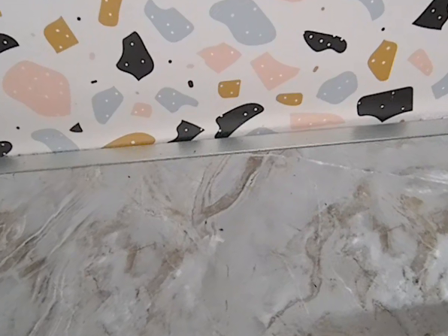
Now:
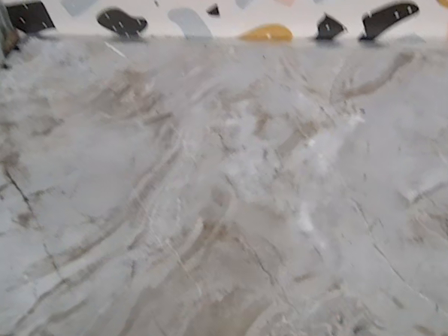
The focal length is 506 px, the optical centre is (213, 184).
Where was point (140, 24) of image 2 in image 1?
[5, 146]
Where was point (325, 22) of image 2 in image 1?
[183, 125]
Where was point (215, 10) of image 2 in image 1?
[77, 128]
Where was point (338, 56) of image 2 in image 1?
[197, 167]
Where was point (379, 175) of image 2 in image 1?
[239, 301]
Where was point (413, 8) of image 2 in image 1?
[259, 108]
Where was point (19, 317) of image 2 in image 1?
out of view
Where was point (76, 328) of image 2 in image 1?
out of view
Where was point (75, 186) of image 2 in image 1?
out of view
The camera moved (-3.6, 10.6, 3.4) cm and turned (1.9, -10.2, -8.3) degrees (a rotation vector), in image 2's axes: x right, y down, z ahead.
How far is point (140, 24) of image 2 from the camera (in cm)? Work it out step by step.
Same point in image 1: (5, 146)
Lens distortion: small, but non-square pixels can throw off triangulation
Depth ≈ 49.5 cm
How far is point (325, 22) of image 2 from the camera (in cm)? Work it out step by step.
Same point in image 1: (183, 125)
Lens distortion: small, but non-square pixels can throw off triangulation
Depth ≈ 46.7 cm
